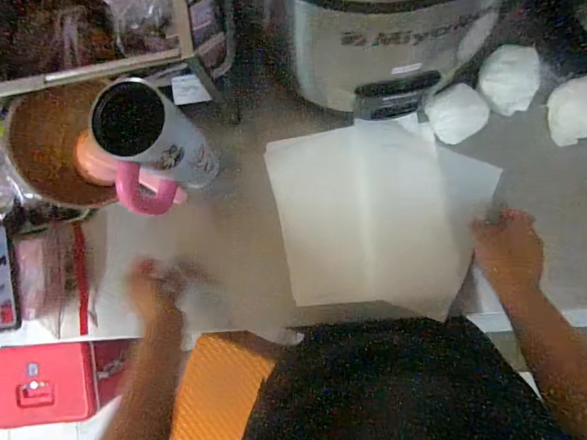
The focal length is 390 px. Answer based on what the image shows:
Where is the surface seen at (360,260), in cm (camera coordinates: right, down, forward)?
(10.8, 6.6, 64.8)

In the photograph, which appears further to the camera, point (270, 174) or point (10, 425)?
point (10, 425)

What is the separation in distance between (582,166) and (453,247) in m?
0.24

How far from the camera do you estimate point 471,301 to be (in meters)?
0.61

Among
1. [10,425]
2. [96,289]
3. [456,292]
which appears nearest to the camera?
[456,292]

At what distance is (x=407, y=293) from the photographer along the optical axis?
0.63 metres

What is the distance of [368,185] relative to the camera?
65.3cm

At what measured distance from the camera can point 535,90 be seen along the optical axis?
627 mm

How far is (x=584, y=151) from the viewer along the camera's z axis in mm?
633

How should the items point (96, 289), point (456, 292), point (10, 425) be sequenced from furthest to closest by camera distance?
point (10, 425) > point (96, 289) > point (456, 292)

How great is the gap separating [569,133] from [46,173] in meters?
0.81

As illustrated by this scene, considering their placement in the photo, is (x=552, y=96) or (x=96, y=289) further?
(x=96, y=289)

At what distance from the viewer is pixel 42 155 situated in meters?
0.59

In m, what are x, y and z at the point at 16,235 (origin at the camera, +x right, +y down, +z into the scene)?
(-0.448, 0.025, 0.615)

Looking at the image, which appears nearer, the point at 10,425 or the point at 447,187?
the point at 447,187

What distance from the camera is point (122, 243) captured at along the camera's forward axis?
70.3cm

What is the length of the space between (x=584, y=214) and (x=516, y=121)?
181mm

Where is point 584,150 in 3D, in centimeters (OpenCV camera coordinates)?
(44.7, -10.7, 63.2)

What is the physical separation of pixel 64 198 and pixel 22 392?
3.150 feet

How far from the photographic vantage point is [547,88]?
2.046 ft

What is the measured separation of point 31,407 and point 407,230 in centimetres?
131.9

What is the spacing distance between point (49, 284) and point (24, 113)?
27.8cm

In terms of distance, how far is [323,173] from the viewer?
655 millimetres
